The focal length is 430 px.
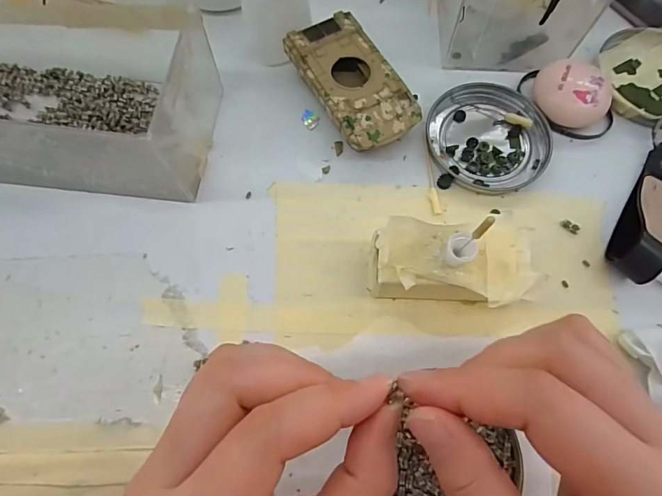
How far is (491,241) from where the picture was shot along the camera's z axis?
0.714 ft

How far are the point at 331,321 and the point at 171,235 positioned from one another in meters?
0.11

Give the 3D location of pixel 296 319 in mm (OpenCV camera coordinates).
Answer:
(-18, 39, 238)

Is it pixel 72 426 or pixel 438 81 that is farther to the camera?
pixel 438 81

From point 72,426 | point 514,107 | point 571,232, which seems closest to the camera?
point 72,426

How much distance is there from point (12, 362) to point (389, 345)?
0.637 feet

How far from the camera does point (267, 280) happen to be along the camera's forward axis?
24.7 cm

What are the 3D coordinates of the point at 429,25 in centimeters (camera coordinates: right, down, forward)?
(7.4, -16.6, 31.0)

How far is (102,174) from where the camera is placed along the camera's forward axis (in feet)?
0.84

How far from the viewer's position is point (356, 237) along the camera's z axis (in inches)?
10.02

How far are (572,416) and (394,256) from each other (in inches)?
4.37

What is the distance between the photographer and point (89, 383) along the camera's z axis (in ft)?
0.76

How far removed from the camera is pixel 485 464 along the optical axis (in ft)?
0.43

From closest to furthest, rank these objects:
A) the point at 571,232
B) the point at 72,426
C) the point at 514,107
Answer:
the point at 72,426 < the point at 571,232 < the point at 514,107

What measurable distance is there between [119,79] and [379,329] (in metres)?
0.23

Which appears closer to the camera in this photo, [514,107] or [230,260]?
[230,260]

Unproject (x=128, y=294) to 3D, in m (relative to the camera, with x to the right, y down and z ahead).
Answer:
(-0.111, 0.025, 0.245)

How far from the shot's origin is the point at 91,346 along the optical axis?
236mm

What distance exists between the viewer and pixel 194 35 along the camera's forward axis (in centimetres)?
22.8

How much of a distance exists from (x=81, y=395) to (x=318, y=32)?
0.25 metres

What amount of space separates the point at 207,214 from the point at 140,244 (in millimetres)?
41

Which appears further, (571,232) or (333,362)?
(571,232)

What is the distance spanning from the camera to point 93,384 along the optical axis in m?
0.23
